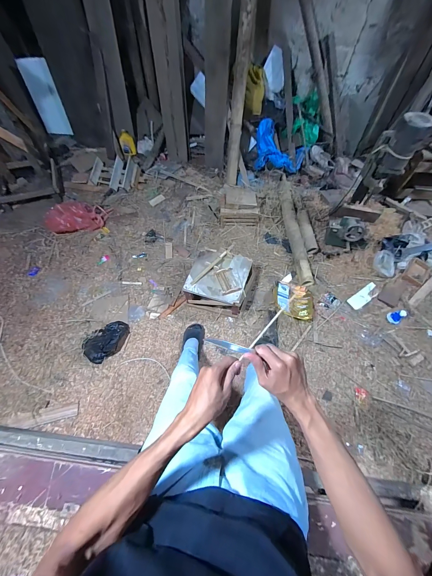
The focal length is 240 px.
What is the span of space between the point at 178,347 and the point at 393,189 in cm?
179.6

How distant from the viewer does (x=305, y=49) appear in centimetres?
157.3

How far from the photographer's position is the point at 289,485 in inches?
18.48

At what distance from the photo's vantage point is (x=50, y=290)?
4.412ft

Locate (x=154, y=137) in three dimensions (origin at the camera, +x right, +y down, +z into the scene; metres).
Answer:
(-0.497, -1.214, 1.969)

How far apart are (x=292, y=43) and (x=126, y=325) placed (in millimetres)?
2063

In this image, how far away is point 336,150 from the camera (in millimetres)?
1862

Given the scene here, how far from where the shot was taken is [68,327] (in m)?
1.24

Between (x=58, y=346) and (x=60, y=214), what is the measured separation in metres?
0.87

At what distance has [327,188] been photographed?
5.888 ft

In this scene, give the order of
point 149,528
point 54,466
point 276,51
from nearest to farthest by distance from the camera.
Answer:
point 149,528 → point 54,466 → point 276,51

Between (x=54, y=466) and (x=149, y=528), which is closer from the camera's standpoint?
(x=149, y=528)

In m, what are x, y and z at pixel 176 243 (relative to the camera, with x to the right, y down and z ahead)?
(-0.260, -0.295, 1.615)

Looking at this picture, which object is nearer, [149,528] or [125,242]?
[149,528]

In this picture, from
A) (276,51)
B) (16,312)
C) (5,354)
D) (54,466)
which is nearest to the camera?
(54,466)

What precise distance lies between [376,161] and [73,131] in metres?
2.22

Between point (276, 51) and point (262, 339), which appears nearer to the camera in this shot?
point (262, 339)

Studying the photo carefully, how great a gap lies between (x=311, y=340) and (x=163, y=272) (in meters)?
0.92

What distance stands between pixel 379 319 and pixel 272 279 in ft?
2.02

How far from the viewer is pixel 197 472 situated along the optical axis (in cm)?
45.4

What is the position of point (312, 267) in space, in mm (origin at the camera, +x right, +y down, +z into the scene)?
(592, -127, 1496)

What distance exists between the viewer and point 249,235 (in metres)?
1.63

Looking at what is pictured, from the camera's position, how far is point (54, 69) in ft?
5.86
